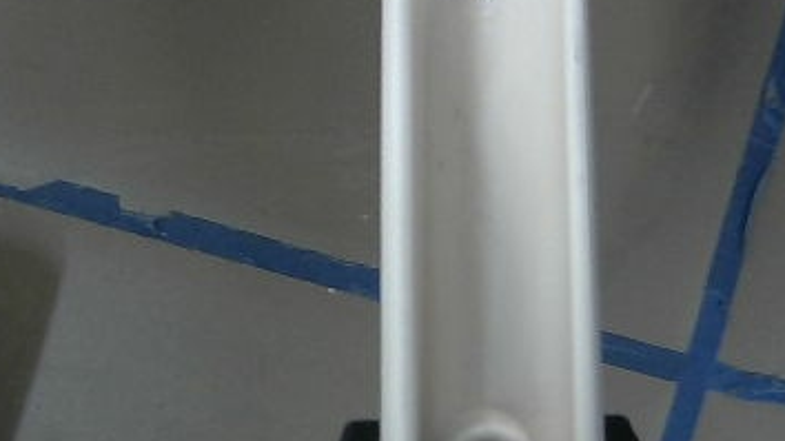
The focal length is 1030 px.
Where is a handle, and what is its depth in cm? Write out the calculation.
Position in the image: (491, 428)
Edges: (383, 262), (589, 256)
Span in pixels = √((589 − 383)² + (262 − 256)²) = 206 px
Real span ≈ 3.0 cm
Distance from the camera = focal length × real span ÷ span in pixels = 1030 × 3.0 ÷ 206 = 15.0 cm
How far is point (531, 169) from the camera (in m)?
0.16
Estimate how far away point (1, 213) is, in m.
0.31
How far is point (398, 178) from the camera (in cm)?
15.3
